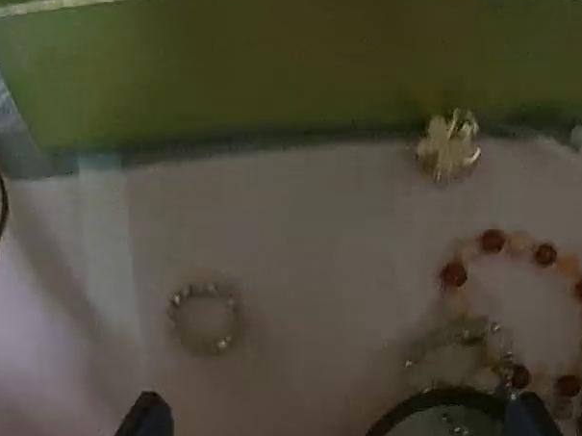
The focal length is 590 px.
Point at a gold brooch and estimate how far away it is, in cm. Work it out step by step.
Position in the image: (451, 145)
Opposite edges: (438, 115), (458, 179)
Span in pixels = √((458 − 438)² + (179 − 115)²) = 67 px
Real span ≈ 2.3 cm
Depth = focal length × real span / span in pixels = 590 × 2.3 / 67 = 20.3 cm
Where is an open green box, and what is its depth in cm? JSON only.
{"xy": [363, 60], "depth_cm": 16.3}
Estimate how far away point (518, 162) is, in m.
0.207
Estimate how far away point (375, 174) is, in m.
0.197
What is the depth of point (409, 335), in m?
0.178
